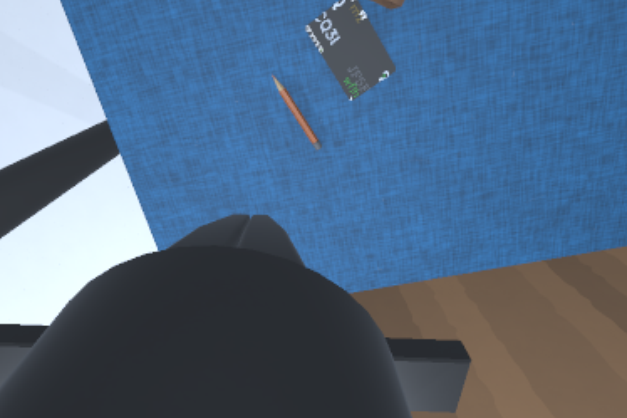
Gripper frame: the card's up/down offset from the tool axis?
up: 4.8 cm
In the wrist image, what vertical offset does the surface at <393, 37> have from the end effector's pointing axis?
up: 5.5 cm
Lateral offset direction of the card relative to the TCP: left or right?
right
what's the forward distance to the card from the fingertips along the gripper's axis
~30.3 cm
How much more must the gripper move forward for its fingers to be level with the pencil?
~29.5 cm
